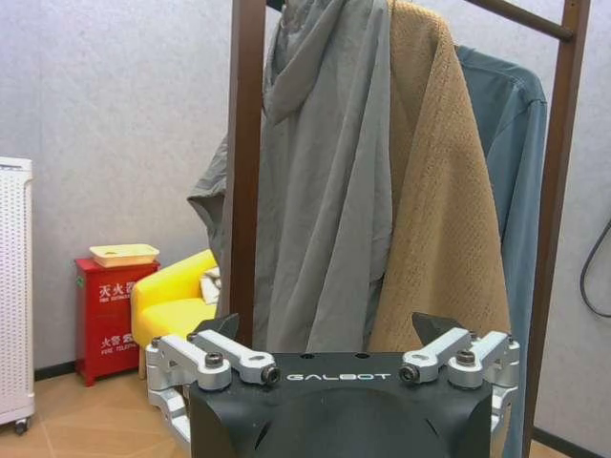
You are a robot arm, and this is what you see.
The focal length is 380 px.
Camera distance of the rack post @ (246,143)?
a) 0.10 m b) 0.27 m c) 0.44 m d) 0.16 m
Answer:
c
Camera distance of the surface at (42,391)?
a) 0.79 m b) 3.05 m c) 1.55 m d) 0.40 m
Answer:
c
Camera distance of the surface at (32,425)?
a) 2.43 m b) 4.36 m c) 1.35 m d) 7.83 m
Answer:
c
